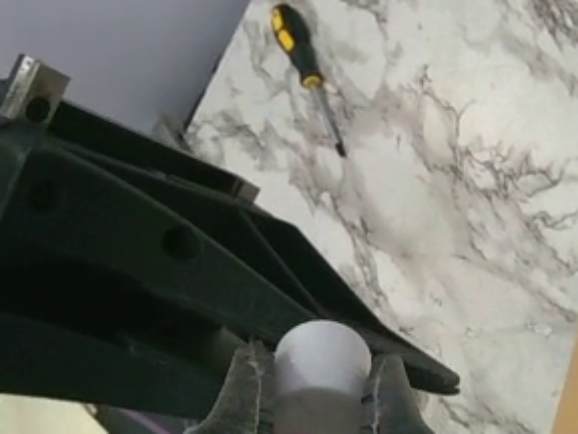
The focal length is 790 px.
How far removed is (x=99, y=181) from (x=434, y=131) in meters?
0.397

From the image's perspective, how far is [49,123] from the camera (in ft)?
0.623

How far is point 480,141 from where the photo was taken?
51.1 centimetres

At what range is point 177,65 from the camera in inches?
32.64

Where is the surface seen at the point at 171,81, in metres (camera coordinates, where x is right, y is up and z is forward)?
(-0.119, 0.139, 0.838)

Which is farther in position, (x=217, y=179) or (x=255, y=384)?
(x=217, y=179)

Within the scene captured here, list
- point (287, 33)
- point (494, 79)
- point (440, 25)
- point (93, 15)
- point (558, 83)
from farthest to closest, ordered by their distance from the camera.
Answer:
point (93, 15)
point (287, 33)
point (440, 25)
point (494, 79)
point (558, 83)

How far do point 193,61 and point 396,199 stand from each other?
35.1 centimetres

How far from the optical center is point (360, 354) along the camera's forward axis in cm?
14.3

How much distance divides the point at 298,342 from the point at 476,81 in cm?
41.1

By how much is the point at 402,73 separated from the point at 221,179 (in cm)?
36.4

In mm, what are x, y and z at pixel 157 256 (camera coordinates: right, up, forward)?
(-30, -9, 188)

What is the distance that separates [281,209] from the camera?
0.674 metres

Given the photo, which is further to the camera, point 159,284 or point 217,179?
point 217,179

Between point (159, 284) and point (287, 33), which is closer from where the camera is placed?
point (159, 284)

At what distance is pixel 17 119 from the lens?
182 mm

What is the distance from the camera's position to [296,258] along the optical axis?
0.239 m

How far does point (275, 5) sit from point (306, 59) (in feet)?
0.190

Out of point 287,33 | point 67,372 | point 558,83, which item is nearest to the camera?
point 67,372

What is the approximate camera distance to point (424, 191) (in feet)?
1.786

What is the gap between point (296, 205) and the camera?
66.0cm

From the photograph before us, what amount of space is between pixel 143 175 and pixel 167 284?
0.029 metres

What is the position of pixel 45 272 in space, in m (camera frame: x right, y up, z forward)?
(-0.057, -0.013, 0.190)
